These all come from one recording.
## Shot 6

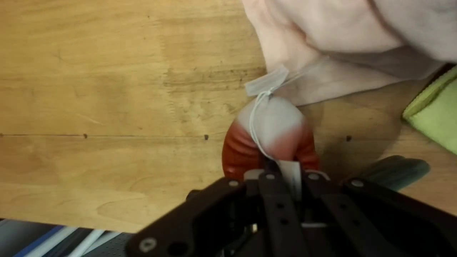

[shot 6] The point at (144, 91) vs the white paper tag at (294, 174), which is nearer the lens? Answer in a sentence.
Of the white paper tag at (294, 174) and the point at (144, 91), the one nearer the lens is the white paper tag at (294, 174).
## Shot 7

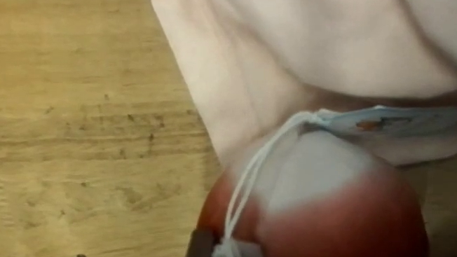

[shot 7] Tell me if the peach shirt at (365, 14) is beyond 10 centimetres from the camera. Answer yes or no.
yes
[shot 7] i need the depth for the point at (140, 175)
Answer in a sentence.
From the lens, the point at (140, 175) is about 22.6 centimetres away.
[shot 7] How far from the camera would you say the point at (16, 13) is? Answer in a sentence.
The point at (16, 13) lies at roughly 21.6 centimetres from the camera.
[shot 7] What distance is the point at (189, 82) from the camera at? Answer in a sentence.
The point at (189, 82) sits 18.1 centimetres from the camera.
